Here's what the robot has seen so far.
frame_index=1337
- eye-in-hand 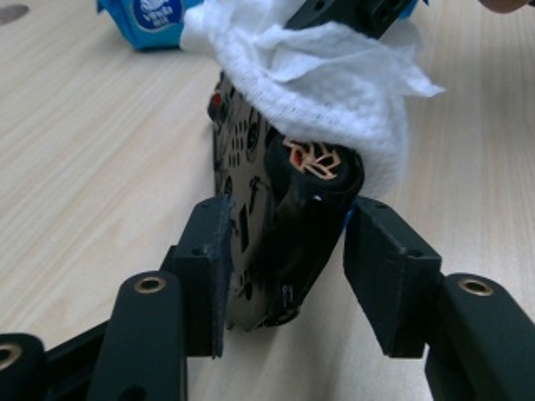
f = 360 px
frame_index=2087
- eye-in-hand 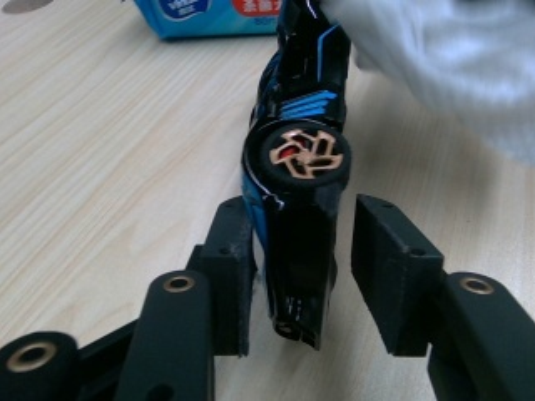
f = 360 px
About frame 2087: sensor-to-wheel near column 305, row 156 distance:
7.5 centimeters
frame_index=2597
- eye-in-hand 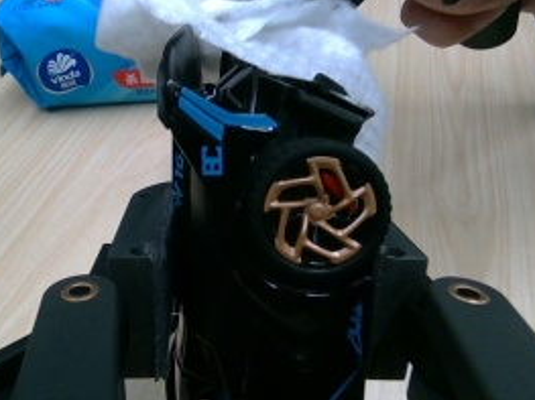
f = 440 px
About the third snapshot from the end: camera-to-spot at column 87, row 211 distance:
17.1 centimeters
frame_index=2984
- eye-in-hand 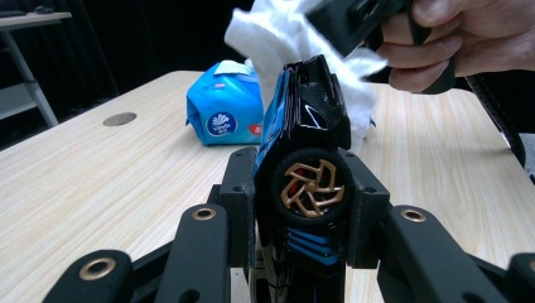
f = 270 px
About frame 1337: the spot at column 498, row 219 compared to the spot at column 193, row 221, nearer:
the spot at column 193, row 221
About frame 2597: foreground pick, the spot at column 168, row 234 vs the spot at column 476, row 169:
the spot at column 168, row 234
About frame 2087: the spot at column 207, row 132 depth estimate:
19.4 centimeters
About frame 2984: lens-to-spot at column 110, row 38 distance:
130.0 centimeters
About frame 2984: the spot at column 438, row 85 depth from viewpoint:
19.4 centimeters
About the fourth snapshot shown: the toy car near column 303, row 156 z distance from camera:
8.0 centimeters
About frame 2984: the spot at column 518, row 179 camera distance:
25.8 centimeters
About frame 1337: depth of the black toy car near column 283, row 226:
7.8 centimeters
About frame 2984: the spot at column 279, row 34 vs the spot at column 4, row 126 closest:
the spot at column 279, row 34
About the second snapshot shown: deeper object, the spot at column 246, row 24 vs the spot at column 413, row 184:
the spot at column 246, row 24
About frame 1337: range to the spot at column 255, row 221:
8.9 centimeters
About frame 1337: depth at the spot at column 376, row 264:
8.2 centimeters
